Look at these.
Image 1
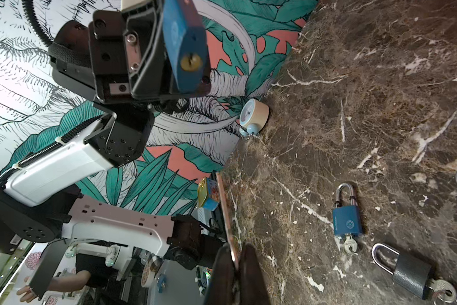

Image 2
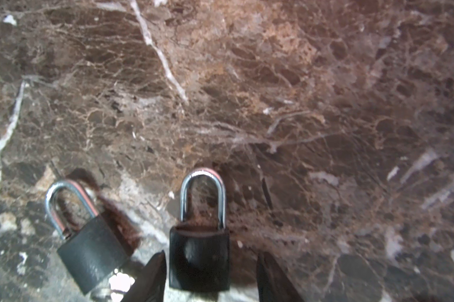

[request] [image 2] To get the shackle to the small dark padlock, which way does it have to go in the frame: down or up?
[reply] Down.
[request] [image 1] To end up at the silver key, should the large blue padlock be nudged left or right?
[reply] Right.
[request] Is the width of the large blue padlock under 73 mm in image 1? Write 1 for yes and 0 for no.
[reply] 1
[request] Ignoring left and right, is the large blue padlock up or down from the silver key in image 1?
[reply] Up.
